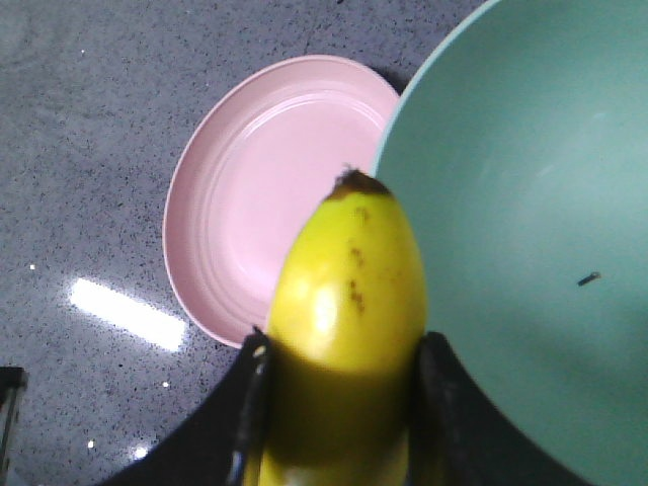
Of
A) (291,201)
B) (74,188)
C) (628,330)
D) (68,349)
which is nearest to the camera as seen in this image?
(628,330)

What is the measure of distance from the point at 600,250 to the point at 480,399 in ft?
0.598

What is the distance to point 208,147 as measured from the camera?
0.381 m

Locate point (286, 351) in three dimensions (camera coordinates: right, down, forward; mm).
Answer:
(-9, 25, 103)

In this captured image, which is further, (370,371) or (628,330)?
(628,330)

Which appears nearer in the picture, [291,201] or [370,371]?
[370,371]

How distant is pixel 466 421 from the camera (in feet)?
0.255

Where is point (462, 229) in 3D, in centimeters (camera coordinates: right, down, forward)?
(6.3, -0.1, 23.4)

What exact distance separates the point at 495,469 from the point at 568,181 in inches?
8.22

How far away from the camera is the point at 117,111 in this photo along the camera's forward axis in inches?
18.75

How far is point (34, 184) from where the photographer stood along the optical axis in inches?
20.17

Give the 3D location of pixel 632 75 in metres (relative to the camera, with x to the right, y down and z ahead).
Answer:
(0.135, -0.069, 0.221)

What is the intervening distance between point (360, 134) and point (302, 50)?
10.2 centimetres

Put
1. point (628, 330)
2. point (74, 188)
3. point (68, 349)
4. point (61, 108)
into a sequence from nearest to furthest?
point (628, 330), point (68, 349), point (74, 188), point (61, 108)

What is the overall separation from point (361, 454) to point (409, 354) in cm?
2.2

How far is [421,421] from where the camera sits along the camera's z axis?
0.092m

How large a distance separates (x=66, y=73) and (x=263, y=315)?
0.404 meters

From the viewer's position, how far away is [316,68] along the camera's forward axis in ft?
1.099

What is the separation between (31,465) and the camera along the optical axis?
396 millimetres

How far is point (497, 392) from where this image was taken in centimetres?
20.5

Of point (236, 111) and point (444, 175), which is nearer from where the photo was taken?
point (444, 175)

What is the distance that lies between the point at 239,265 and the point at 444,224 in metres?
0.167

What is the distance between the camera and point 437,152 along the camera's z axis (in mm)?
221
